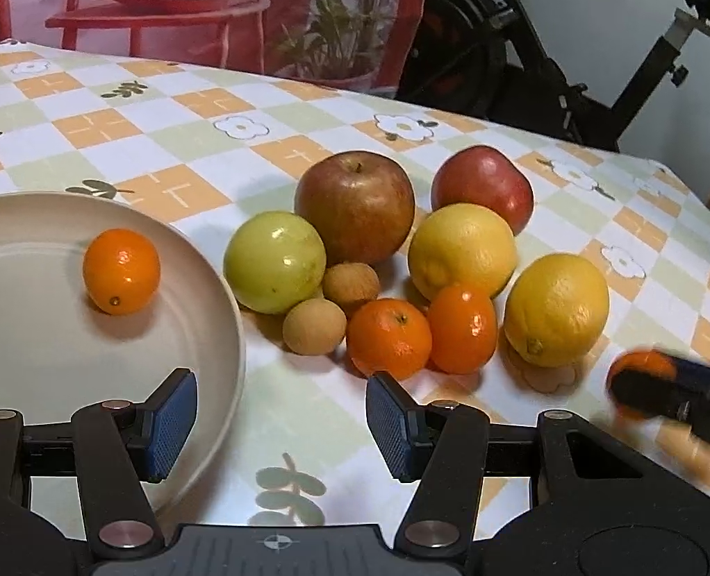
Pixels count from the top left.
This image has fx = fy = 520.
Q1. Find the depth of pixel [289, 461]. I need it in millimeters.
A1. about 194 millimeters

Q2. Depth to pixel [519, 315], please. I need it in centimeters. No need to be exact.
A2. about 25 centimeters

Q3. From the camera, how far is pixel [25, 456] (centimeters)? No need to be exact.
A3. about 8 centimeters

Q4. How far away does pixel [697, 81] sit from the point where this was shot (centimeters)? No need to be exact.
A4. about 114 centimeters

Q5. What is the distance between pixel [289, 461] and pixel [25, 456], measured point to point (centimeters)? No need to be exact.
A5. about 13 centimeters

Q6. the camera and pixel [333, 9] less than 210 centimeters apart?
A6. yes

